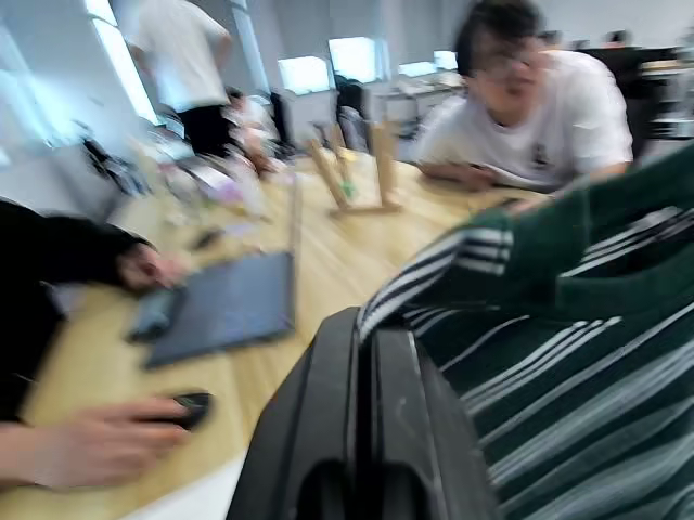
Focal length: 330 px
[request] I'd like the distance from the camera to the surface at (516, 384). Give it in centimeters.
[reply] The estimated depth of the surface at (516, 384) from the camera is 11.9cm.
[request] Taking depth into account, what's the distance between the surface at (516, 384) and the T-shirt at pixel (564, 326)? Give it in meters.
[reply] From the surface at (516, 384) to the T-shirt at pixel (564, 326) it is 0.026m.
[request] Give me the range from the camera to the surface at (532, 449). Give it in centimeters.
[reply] In this image, the depth of the surface at (532, 449) is roughly 12.5cm.
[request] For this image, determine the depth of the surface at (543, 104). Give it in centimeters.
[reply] The range from the camera to the surface at (543, 104) is 79.2cm.
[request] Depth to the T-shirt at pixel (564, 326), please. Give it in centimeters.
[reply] From the lens, the T-shirt at pixel (564, 326) is about 11.3cm away.
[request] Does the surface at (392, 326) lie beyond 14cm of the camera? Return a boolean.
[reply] false
